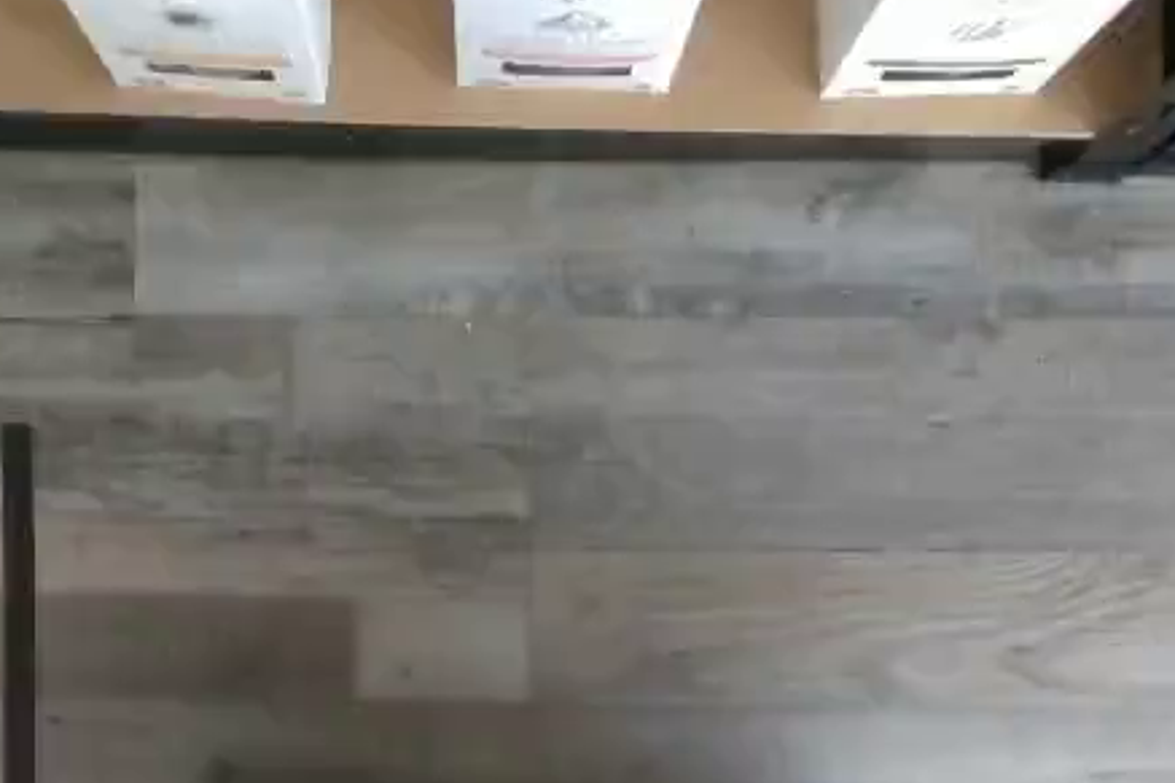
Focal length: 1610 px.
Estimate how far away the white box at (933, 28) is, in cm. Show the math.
Physical size ≈ 14.2 cm
Edge pixels: (821, 28), (1101, 28)
Size in the image = 1101 - 821 = 280 px
Depth = focal length × physical size / size in the image = 1610 × 14.2 / 280 = 81.7 cm
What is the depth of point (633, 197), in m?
0.99
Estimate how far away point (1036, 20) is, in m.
0.80
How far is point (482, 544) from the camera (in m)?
0.99
